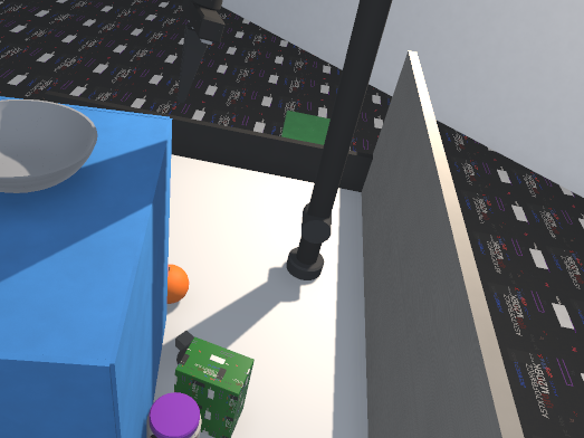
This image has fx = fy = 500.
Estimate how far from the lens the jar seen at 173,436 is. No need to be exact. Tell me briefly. Its depth is about 0.62 m.
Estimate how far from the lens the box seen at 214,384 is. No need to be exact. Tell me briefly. Its depth is about 0.68 m.
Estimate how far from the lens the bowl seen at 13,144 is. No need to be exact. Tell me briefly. Its depth is about 0.55 m.
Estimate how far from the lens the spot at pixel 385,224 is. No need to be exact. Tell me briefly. Its depth is about 1.02 m.
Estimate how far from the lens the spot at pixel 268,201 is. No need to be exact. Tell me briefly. Its depth is about 1.28 m.
